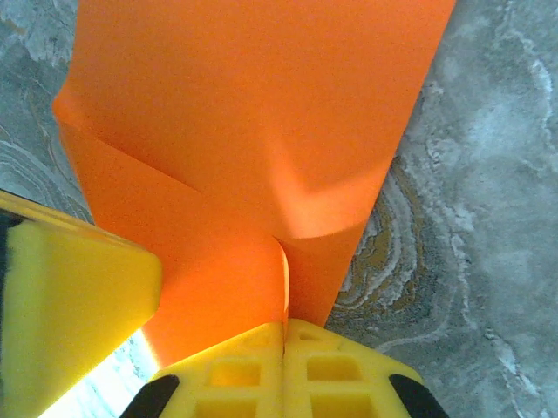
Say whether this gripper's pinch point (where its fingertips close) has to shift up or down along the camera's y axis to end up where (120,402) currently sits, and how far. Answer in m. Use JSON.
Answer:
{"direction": "down", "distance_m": 0.036}

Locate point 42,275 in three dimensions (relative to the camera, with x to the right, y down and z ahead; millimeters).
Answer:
(-39, 11, 56)

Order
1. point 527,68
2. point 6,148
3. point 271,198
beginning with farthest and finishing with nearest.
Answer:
point 6,148
point 271,198
point 527,68

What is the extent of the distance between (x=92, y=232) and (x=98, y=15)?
0.208 ft

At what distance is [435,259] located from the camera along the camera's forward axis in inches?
3.09

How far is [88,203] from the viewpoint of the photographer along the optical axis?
0.106m

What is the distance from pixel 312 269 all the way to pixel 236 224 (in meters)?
0.023

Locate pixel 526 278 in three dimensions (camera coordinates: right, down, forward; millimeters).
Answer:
(53, 15, 73)

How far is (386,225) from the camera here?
8.1 centimetres

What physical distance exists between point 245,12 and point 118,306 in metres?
0.074

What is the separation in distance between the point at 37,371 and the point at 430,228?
8.1 cm

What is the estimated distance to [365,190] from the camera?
80mm

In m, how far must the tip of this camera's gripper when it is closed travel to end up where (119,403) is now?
0.077

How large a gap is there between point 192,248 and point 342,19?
6.9cm

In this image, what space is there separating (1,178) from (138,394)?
109 millimetres

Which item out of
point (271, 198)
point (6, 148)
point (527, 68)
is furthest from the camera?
point (6, 148)

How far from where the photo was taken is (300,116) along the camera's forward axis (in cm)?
8.1

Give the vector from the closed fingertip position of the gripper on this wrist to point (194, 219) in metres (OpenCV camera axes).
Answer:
(-0.025, -0.033, 0.002)

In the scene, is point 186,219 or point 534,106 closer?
point 534,106

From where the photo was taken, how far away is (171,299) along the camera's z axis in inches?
3.98

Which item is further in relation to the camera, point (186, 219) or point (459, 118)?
point (186, 219)

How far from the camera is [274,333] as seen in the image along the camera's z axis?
0.083 meters

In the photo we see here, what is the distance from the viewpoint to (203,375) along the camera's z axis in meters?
0.065

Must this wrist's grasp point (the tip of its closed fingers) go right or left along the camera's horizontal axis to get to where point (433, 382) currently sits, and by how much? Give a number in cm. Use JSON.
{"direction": "right", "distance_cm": 3.7}

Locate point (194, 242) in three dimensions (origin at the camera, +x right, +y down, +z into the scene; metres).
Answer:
(-0.024, 0.009, 0.096)

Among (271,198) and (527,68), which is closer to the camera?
(527,68)

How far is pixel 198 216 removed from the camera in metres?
0.095
